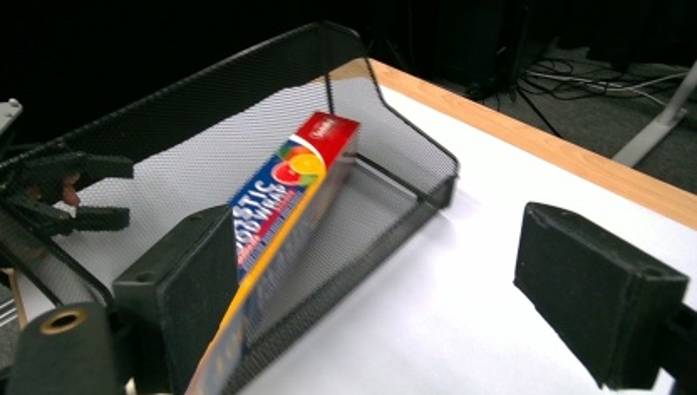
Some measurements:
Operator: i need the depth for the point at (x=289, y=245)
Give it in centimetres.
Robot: Depth: 27.1 centimetres.
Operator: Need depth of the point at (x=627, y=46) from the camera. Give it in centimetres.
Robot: It's about 176.6 centimetres away.
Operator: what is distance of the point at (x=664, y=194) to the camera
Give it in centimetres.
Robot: Estimated at 39.1 centimetres.
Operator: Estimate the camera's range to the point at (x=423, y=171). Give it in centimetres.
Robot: Roughly 36.0 centimetres from the viewpoint.
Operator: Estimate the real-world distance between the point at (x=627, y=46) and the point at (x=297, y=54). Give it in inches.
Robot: 82.0 inches or so.
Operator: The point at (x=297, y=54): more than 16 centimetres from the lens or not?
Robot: Yes
